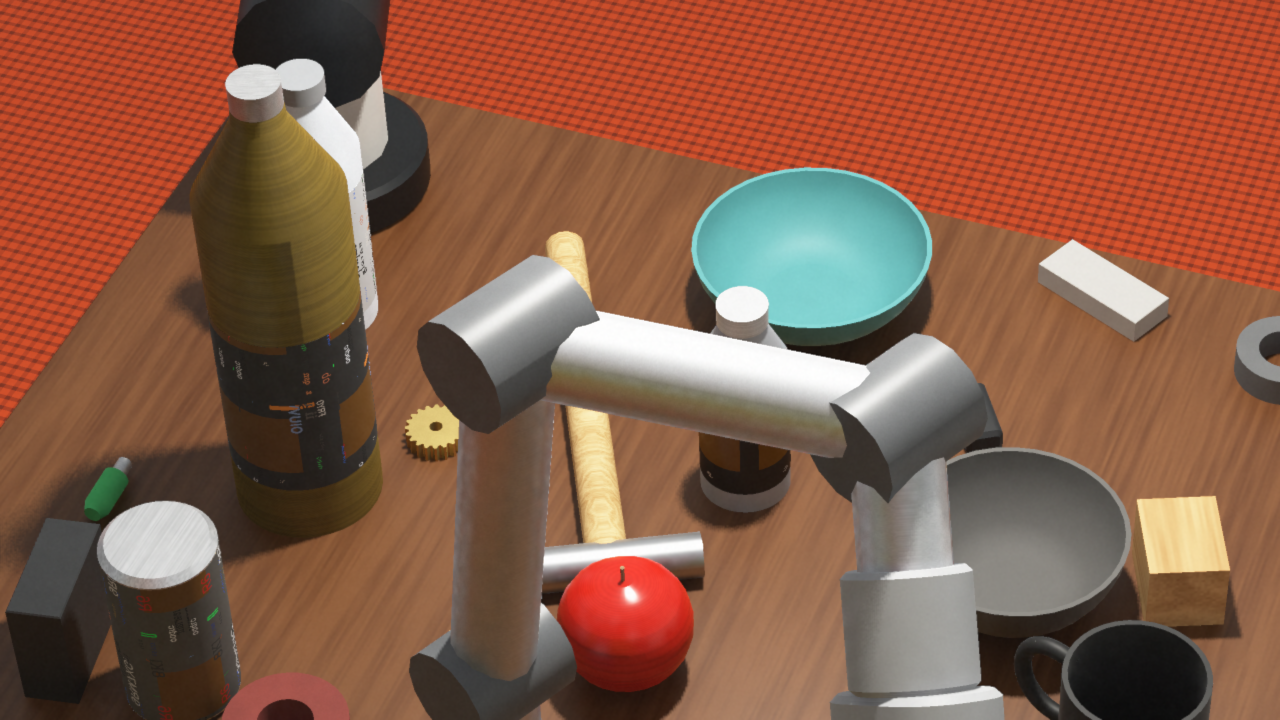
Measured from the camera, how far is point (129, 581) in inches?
75.03

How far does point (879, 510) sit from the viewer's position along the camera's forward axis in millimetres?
1662

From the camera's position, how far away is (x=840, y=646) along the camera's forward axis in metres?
2.014

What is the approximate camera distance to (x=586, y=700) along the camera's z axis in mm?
1992

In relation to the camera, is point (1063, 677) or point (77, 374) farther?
point (77, 374)

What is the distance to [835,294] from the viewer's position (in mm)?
2223

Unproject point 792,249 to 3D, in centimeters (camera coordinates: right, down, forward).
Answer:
(9.7, -7.0, 225.2)

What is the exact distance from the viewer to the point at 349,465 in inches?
81.33

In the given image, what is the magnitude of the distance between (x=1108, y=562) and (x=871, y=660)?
15.53 inches

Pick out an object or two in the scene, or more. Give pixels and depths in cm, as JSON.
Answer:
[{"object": "mug", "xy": [1121, 674], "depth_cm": 193.5}, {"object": "gear", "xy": [433, 433], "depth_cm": 213.5}]

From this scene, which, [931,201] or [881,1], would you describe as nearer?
[931,201]

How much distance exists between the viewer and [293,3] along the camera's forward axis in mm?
2158

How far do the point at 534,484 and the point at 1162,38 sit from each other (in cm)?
206.4

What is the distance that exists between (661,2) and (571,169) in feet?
4.656

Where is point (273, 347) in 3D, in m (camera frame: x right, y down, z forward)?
(-0.206, -0.007, 1.984)

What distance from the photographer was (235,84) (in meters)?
1.907

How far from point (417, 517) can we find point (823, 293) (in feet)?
1.012

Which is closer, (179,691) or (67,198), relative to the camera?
(179,691)
